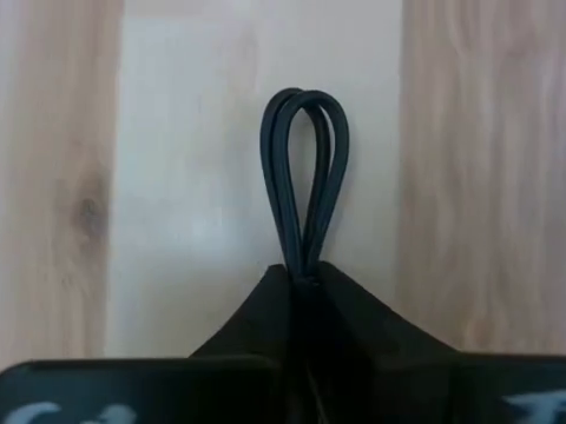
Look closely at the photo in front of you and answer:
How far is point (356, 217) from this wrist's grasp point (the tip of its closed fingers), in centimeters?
2.5

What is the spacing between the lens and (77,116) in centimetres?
12.0

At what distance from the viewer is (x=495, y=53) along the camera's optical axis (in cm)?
11.0

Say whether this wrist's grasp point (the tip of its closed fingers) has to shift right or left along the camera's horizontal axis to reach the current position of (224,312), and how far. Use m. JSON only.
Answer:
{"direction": "left", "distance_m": 0.022}

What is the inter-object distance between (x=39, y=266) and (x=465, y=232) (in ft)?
0.428

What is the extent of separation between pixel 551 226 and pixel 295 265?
71 millimetres

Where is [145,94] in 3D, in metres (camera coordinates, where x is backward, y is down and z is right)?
(-0.118, -0.037, -0.043)

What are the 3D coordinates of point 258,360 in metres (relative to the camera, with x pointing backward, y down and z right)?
(-0.036, 0.014, -0.002)

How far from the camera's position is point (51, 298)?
4.65 inches

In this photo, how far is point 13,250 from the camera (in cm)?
12.0

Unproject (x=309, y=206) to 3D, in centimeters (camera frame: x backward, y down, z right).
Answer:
(-10.8, -0.1, 0.7)

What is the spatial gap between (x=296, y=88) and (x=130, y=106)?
53mm

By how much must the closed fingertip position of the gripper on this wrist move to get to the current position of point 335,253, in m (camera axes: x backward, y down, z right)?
(-0.001, -0.008, 0.011)

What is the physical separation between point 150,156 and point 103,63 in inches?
1.37

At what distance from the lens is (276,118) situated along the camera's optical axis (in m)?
0.105

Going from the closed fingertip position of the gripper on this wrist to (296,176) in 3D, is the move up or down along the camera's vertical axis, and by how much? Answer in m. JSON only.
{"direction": "up", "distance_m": 0.031}

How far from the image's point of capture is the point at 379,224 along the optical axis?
4.36 inches

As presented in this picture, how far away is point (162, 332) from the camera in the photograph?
115 millimetres

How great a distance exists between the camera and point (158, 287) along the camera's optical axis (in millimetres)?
115

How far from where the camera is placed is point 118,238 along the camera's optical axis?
117 millimetres

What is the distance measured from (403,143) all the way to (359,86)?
0.021 meters

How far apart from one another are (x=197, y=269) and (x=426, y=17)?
9.9cm

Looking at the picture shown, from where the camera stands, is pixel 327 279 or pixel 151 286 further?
pixel 151 286
